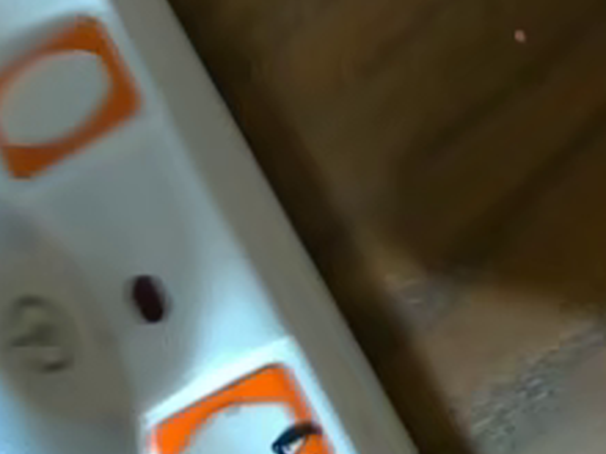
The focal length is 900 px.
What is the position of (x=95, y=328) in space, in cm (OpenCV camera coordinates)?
(-2.6, 1.3, 11.1)

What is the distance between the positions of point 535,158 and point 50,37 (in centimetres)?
6.8

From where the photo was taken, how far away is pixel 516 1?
11.8 cm

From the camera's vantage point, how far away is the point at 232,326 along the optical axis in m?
0.120

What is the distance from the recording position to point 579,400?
122 millimetres

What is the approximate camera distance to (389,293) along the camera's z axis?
0.131 metres

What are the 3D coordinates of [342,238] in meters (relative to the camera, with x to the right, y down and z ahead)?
(0.006, 0.002, 0.133)

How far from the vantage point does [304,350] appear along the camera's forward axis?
12.0 centimetres

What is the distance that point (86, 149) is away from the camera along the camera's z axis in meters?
0.122

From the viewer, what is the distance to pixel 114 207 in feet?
0.398

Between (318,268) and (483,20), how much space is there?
43 mm

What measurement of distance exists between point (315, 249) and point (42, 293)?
45 mm

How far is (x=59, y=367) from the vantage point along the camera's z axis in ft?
0.331
